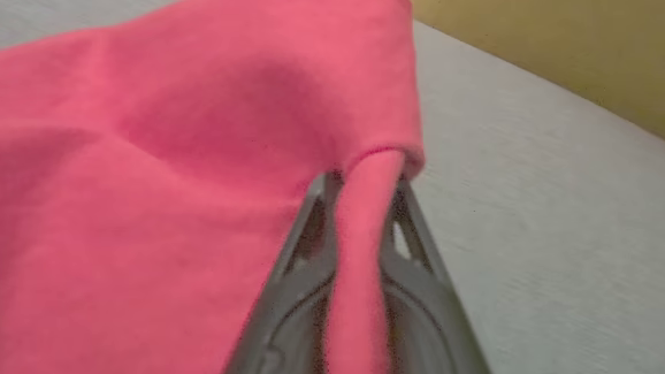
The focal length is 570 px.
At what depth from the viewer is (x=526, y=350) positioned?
0.222m

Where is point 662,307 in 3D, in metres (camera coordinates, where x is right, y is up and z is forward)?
(0.156, -0.057, 0.267)

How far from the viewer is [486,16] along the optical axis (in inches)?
16.67

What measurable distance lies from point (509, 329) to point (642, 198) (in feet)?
0.507

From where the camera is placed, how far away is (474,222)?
25.2cm

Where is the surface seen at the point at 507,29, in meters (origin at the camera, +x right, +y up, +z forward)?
(0.135, 0.121, 0.423)

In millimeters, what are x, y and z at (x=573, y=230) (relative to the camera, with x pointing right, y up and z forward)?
(118, -21, 276)

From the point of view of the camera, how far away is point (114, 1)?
10.22 inches

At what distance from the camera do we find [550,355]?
225mm

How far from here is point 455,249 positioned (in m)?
0.239

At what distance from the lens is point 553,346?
228mm

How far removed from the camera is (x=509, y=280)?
23.9cm

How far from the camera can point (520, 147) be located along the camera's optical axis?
0.304 metres
